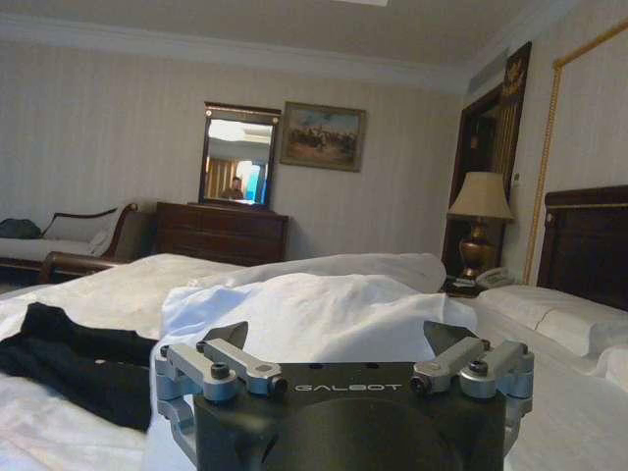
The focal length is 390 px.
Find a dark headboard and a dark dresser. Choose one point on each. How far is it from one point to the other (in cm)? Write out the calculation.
Dark headboard: pixel (585, 244), depth ≈ 182.2 cm
Dark dresser: pixel (226, 235), depth ≈ 334.7 cm
Offset across the image ≈ 204.7 cm
Depth offset = 334.7 − 182.2 = 152.5 cm
Straight-line distance = √(offset across the image² + depth offset²) = √(204.7² + 152.5²) = 255.3 cm
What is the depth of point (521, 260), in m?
2.406
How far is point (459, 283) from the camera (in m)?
2.311
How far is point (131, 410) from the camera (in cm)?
53.2
